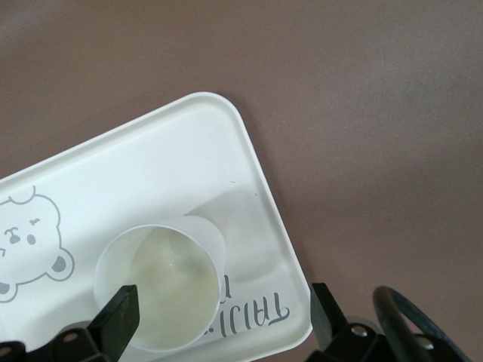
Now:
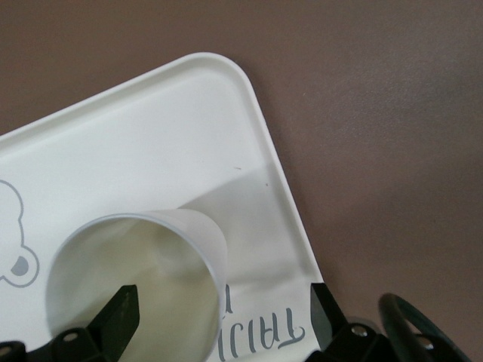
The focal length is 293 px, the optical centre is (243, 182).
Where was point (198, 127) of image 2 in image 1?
[199, 150]
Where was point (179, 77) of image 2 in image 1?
[183, 110]
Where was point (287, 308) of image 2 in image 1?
[275, 293]
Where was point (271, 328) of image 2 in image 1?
[262, 309]
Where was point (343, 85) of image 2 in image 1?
[314, 114]
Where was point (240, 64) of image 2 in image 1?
[231, 100]
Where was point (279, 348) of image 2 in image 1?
[269, 324]
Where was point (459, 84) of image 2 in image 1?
[405, 111]
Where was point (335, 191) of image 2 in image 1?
[310, 198]
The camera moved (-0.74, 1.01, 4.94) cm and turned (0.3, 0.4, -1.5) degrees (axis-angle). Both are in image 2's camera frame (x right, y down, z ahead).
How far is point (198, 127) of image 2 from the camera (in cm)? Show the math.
Same point in image 1: (199, 150)
Lens distortion: small
Corrected for the turn = (199, 150) rotated by (-0.3, -0.4, 1.5) degrees = (198, 150)
Parallax in y = 150 − 127 = 23 px
Pixels from centre = 150 − 182 = -32 px
Depth = (focal length × move down − pixels from centre × move ahead) / parallax = (293 × 1.01 − (-32) × 4.94) / 23 = (295.93 − (-158.08)) / 23 = 454.01 / 23 = 19.7 cm
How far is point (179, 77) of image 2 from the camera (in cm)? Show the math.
Same point in image 1: (183, 110)
Lens distortion: small
Corrected for the turn = (183, 110) rotated by (-0.3, -0.4, 1.5) degrees = (183, 110)
Parallax in y = 110 − 77 = 33 px
Pixels from centre = 110 − 182 = -72 px
Depth = (focal length × move down − pixels from centre × move ahead) / parallax = (293 × 1.01 − (-72) × 4.94) / 33 = (295.93 − (-355.68)) / 33 = 651.61 / 33 = 19.7 cm
